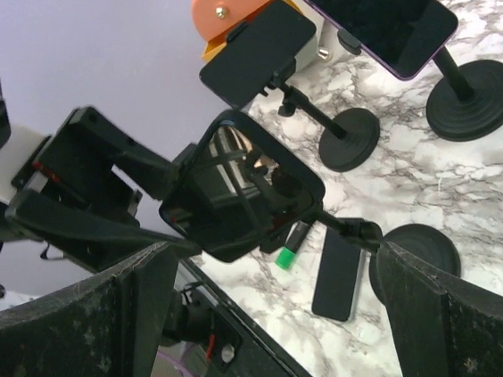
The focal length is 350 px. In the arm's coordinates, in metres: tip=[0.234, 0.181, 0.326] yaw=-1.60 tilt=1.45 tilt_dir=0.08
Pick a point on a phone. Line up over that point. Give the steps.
Phone: pixel (340, 267)
Going straight down, the gripper lands at: (492, 340)
Gap right in the image: about -0.166 m
Gap up in the image: about 0.118 m
Image right, in the arm's axes = (cos(yaw), sin(yaw)) = (cos(-1.60), sin(-1.60)) = (-0.029, -1.000)
Image up, in the arm's axes = (-sin(yaw), cos(yaw)) = (1.000, -0.029)
Move = gap right * image right + gap up * image up = -0.166 * (-0.029, -1.000) + 0.118 * (1.000, -0.029) = (0.123, 0.163) m
New position = tip + move = (0.234, 0.181) + (0.123, 0.163) = (0.357, 0.344) m
Distance to move = sqrt(0.123^2 + 0.163^2) = 0.204 m
Lined up already (within 0.02 m)? 0.204 >= 0.02, so no
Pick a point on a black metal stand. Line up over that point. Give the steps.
Black metal stand: pixel (350, 138)
Going straight down, the gripper lands at: (492, 340)
Gap right in the image: about -0.113 m
Gap up in the image: about 0.316 m
Image right, in the arm's axes = (cos(yaw), sin(yaw)) = (cos(-1.60), sin(-1.60)) = (-0.029, -1.000)
Image up, in the arm's axes = (-sin(yaw), cos(yaw)) = (1.000, -0.029)
Move = gap right * image right + gap up * image up = -0.113 * (-0.029, -1.000) + 0.316 * (1.000, -0.029) = (0.319, 0.104) m
New position = tip + move = (0.234, 0.181) + (0.319, 0.104) = (0.553, 0.285) m
Distance to move = sqrt(0.319^2 + 0.104^2) = 0.336 m
Lined up already (within 0.02 m)? 0.336 >= 0.02, so no
